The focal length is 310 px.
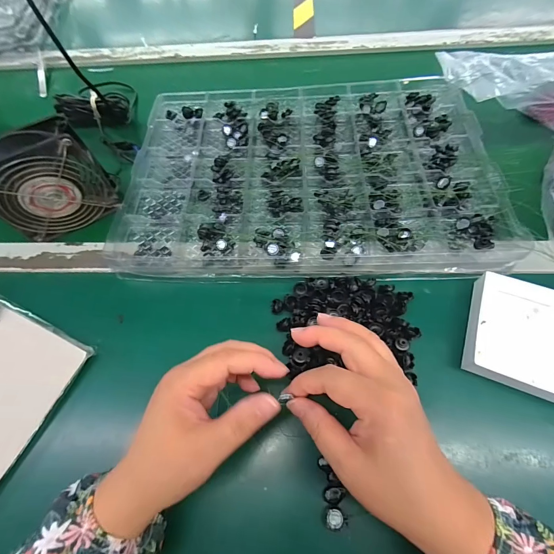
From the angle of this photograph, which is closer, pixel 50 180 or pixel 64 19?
pixel 50 180

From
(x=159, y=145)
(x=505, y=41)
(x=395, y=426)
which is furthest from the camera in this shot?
(x=505, y=41)

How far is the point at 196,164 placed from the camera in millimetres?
423

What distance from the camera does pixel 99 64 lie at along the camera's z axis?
0.59m

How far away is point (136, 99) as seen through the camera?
1.774 feet

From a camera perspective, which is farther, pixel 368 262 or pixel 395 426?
pixel 368 262

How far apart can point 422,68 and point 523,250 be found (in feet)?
1.32

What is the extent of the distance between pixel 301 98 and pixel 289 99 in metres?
0.02

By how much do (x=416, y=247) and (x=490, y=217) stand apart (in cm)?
8.3

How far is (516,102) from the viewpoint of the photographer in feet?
1.49

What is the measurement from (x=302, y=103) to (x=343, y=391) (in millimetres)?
422

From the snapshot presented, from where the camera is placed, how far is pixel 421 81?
46.1cm

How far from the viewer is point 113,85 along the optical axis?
54.4 cm

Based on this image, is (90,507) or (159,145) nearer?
(90,507)

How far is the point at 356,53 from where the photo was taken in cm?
56.6

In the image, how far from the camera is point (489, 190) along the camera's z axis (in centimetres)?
35.9

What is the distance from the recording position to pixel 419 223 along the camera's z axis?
0.35 m

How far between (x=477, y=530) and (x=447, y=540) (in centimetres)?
1.9

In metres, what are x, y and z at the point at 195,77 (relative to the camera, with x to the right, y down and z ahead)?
(-0.147, -0.363, 0.564)

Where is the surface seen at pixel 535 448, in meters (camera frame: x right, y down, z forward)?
(0.219, 0.145, 0.263)

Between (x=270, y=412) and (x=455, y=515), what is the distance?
0.376 feet

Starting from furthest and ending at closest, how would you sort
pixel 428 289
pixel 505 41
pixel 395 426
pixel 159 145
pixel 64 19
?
pixel 64 19 → pixel 505 41 → pixel 159 145 → pixel 428 289 → pixel 395 426

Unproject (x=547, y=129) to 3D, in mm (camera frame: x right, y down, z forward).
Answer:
(390, -213, 450)
